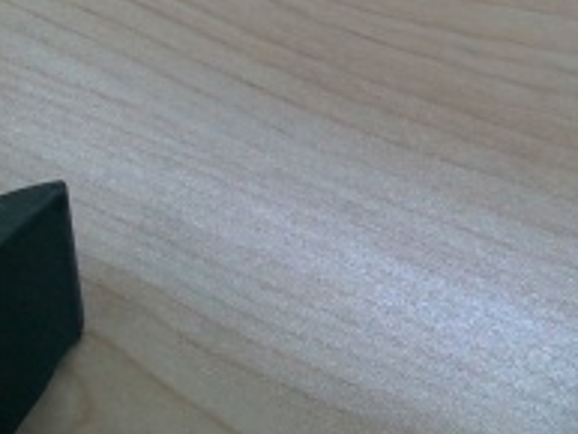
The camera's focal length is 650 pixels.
Query: 16 cm: is pixel 471,369 farther than that from the camera? Return a boolean.
Result: false
Query: Tell me how far into the scene pixel 570,13 sits, measured from the camera. [centimetres] Just the number.
Result: 12.0
Query: Compute the depth of pixel 259,175 in camera coordinates. [centimetres] Just the number.
Result: 11.0
Query: Pixel 570,13 to pixel 426,52, how far, in centimetres? Just the number.
Result: 3.0
Query: Could you estimate how far pixel 268,103 is from the camera, in centimetres? Just the number.
Result: 11.6
